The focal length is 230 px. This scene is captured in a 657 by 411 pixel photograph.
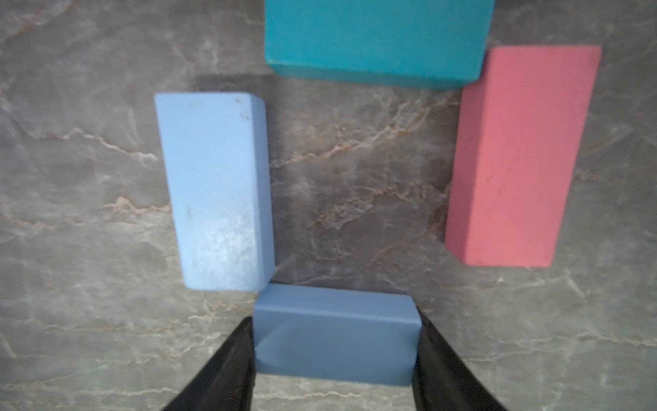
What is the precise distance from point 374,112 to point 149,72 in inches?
3.09

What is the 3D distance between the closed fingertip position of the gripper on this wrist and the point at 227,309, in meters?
0.04

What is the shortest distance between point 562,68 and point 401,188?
52 mm

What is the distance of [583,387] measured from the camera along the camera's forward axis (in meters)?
0.10

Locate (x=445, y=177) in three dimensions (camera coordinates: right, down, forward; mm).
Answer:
(42, -8, 84)

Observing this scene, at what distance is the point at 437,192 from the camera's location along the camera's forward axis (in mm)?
85

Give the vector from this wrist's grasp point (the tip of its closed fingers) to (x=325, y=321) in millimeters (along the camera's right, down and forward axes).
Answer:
(-2, -11, -13)

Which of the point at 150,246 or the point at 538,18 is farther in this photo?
the point at 150,246

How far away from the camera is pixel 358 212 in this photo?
88 mm

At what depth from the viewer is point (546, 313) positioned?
0.312 feet

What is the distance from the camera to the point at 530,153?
6.8 centimetres

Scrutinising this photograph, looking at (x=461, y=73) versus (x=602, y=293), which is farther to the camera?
(x=602, y=293)

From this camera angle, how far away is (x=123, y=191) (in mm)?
89

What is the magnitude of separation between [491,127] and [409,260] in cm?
5.1

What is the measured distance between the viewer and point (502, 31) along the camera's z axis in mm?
74

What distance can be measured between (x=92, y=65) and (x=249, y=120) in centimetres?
6.3

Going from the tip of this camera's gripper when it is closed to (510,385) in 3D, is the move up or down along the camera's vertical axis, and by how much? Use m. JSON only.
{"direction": "down", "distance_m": 0.027}

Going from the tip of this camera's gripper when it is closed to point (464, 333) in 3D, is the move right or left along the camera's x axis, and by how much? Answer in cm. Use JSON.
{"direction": "right", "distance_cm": 5.7}

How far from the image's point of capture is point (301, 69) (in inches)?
2.68

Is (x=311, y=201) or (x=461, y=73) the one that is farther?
(x=311, y=201)

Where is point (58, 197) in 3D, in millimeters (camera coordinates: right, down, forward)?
(-106, -1, 90)

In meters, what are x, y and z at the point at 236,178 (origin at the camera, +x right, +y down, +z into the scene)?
(-0.029, -0.007, 0.072)

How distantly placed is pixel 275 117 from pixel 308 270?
0.06 meters

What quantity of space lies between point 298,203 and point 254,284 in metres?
0.03

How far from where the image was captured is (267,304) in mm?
84
